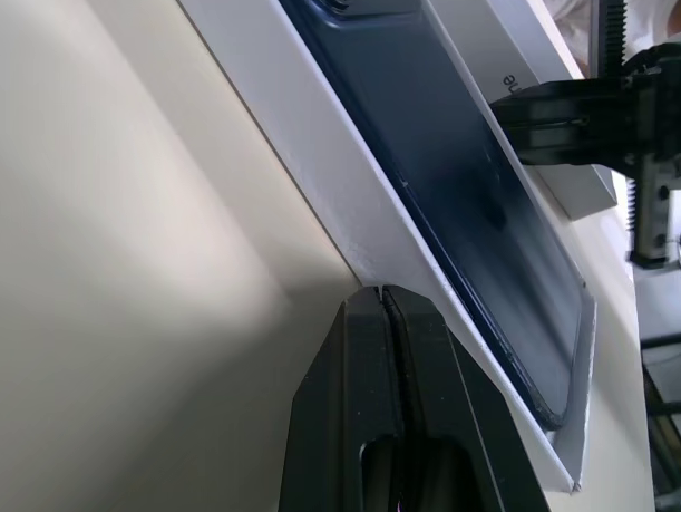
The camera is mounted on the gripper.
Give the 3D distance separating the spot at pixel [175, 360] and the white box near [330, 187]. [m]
0.050 m
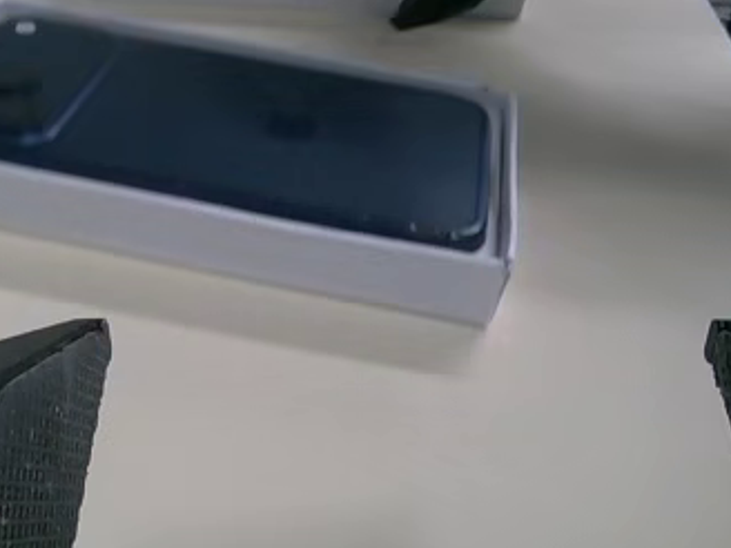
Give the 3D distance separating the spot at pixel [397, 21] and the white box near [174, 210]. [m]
0.158 m
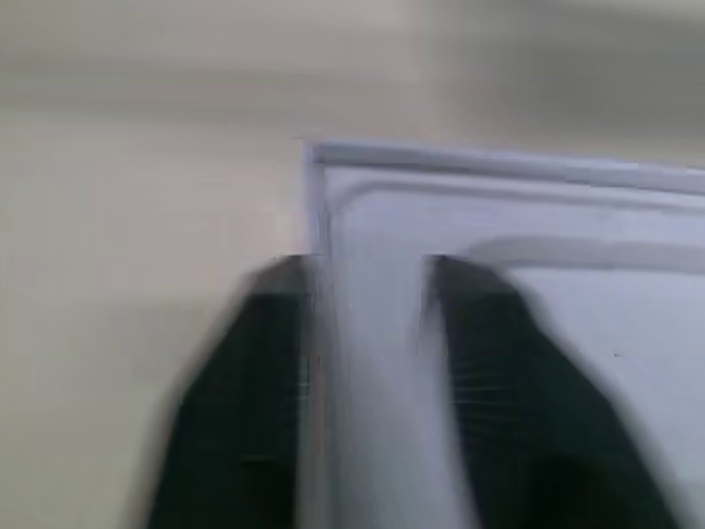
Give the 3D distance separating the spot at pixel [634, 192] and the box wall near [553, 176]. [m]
0.020 m
